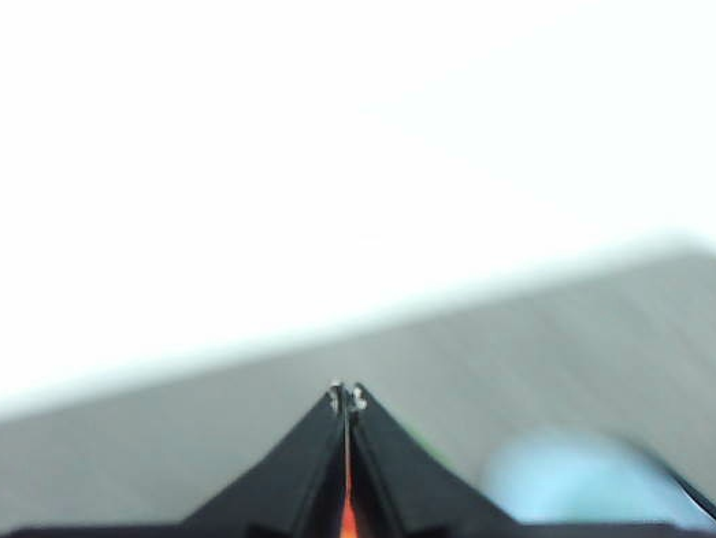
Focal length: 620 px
How far away does point column 426, row 388 sit from the point where this was shot, in inches? Number only.
Answer: 31.2
How far off is point column 467, row 374 from whoever took this picture, in inches? Number only.
Answer: 32.0
What's the range from the camera to point column 381, row 56, in inches? Number only.
Answer: 30.2
please estimate depth for point column 106, row 321
Give it in inches. Number only.
Answer: 29.6
How much distance lies between point column 381, row 56 and point column 256, row 137, point to point, in inches? Number only.
Answer: 7.2
Give the depth of point column 256, row 137 relative to the camera. Give it in inches. Number only.
Answer: 29.2
What's the depth of point column 138, row 319 in this frame, in inches? Number only.
Answer: 30.2
Please tell me the depth of point column 384, row 37 as seen from the camera. Give it in inches. Number only.
Answer: 29.9
